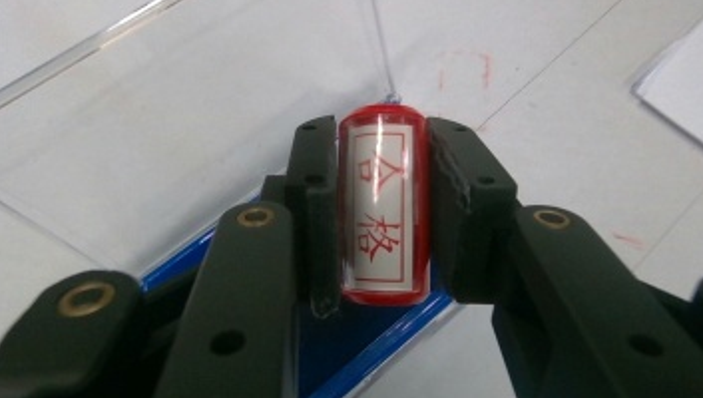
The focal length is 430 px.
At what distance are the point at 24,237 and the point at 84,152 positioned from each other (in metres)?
0.04

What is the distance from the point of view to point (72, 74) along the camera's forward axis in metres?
0.21

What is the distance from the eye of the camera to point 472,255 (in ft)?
0.29

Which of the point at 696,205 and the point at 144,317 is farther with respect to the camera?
the point at 696,205

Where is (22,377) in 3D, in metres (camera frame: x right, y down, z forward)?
(-0.038, 0.020, 0.049)

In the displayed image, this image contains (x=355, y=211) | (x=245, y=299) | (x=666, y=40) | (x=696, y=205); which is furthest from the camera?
(x=666, y=40)

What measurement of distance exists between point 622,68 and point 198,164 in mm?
214

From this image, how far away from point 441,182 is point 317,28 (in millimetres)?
153

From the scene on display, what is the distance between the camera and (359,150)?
0.343 ft

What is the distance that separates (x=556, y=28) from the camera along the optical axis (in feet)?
0.73

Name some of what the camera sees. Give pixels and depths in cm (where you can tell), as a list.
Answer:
- small stamp (383, 203): 10.2 cm
- white counter (544, 66): 21.5 cm
- clear hinged lid (176, 126)

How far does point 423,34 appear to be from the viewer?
0.22 metres

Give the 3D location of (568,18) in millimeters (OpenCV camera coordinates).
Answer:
(113, -94, 223)

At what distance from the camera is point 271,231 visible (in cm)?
7.6

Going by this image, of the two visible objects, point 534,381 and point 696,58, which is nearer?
point 534,381

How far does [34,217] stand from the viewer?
19.1 cm

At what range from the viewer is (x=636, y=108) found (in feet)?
0.69

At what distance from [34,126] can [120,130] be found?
0.137 feet
